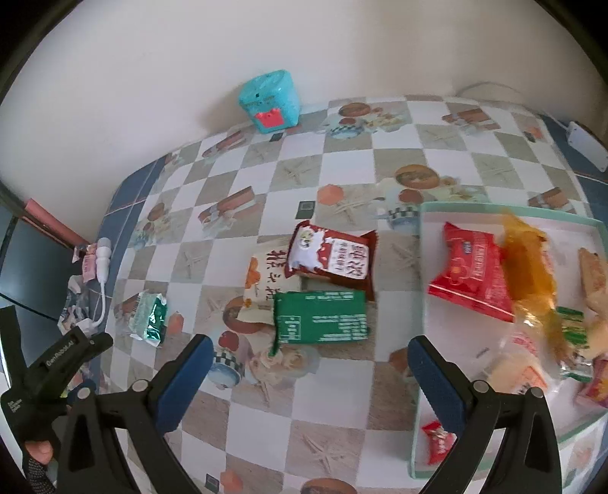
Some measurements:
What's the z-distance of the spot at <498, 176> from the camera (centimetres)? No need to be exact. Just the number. 20
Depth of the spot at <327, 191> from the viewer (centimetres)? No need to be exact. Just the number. 26
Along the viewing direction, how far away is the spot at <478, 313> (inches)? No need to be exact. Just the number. 6
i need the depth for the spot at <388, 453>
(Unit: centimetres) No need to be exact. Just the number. 14
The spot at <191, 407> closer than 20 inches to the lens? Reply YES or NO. YES.
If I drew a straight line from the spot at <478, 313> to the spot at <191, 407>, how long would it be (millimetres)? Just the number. 309
